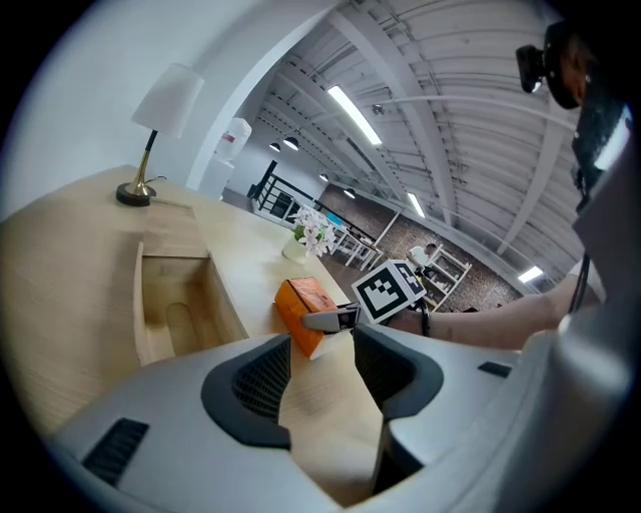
Distance of pixel (x=254, y=250) from the lens? Measure in m. A rough figure will do.
approx. 0.5 m
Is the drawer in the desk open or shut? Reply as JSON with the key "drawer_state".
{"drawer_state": "open"}
Give me the depth of the pack located at (x=305, y=311). Measure in m. A rough figure will do.
approx. 0.3 m
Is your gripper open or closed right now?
Your gripper is open, with a gap between its two black fingers.
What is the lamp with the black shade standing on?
The lamp's shade is actually white, and it stands on the light wooden desk.
